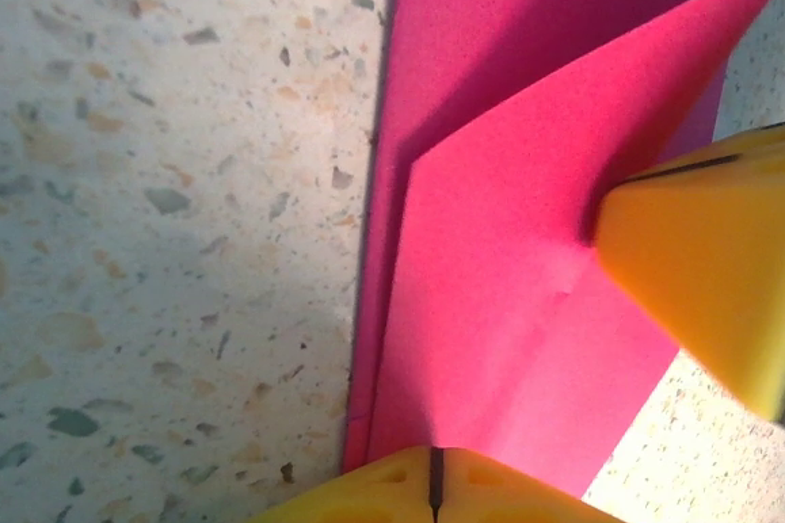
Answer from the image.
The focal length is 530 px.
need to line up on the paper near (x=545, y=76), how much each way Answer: Right by 0.7 inches, up by 2.5 inches
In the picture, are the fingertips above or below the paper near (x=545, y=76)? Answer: Below
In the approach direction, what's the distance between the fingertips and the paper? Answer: 0.9 inches
